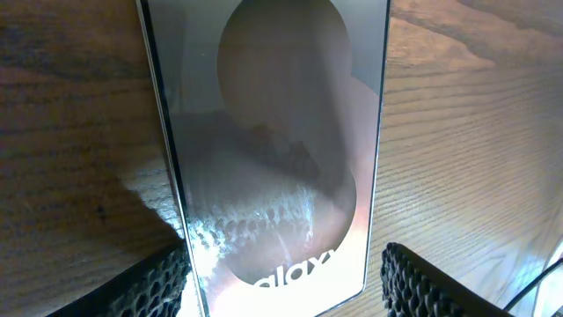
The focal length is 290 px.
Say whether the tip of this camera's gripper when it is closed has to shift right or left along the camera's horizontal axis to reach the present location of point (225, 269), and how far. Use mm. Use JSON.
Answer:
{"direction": "left", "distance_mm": 19}

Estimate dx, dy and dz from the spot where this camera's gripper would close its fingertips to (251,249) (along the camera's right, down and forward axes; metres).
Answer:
(-0.011, -0.002, 0.005)

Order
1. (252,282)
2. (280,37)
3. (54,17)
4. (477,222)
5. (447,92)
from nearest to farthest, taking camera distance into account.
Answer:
(54,17) < (280,37) < (252,282) < (447,92) < (477,222)

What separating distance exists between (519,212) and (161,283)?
304mm

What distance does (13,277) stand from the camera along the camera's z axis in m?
0.073

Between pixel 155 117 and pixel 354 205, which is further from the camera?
pixel 354 205

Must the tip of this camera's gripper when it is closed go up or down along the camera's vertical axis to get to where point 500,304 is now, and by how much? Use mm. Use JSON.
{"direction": "down", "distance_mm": 132}

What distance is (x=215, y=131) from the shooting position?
0.084 m

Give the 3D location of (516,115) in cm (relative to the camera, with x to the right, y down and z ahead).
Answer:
(15.8, -2.9, 19.2)

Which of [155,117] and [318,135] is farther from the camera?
[318,135]

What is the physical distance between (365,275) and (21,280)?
0.467 feet

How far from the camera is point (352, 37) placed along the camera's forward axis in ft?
0.323

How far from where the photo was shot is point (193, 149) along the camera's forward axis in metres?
0.082

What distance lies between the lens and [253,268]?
0.104 meters

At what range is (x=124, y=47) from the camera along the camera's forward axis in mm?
70

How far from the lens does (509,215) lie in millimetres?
246

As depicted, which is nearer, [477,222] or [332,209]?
[332,209]

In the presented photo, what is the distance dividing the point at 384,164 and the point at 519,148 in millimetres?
149

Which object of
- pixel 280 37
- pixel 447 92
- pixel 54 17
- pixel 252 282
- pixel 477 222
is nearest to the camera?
pixel 54 17

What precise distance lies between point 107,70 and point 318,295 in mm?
118

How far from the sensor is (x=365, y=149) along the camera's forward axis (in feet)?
0.392

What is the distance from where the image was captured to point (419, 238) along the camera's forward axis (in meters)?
0.176

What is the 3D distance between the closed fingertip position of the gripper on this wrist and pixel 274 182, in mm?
26

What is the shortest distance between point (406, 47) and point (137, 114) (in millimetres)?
106

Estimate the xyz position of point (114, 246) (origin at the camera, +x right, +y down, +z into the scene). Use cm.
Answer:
(-5.0, 2.6, 8.4)

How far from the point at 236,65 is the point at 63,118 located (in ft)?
0.147

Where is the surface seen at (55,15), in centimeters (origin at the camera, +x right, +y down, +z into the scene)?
(-5.0, -3.1, 6.2)
